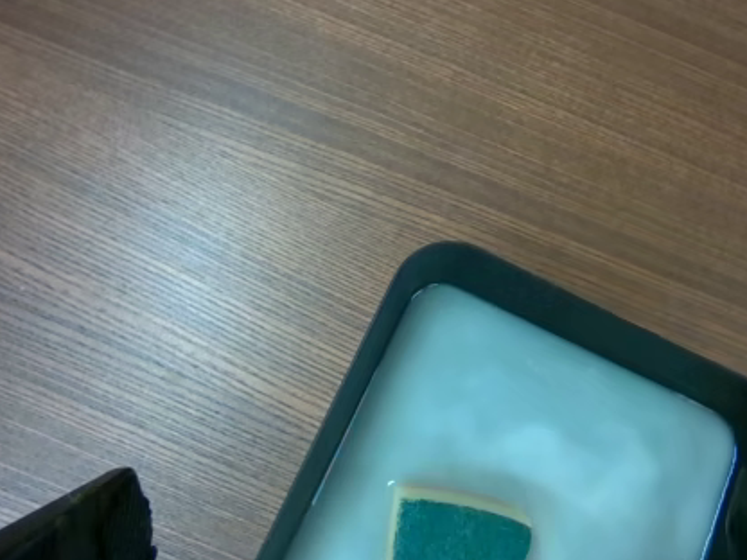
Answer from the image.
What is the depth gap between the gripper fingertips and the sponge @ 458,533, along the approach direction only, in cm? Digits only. 9.0
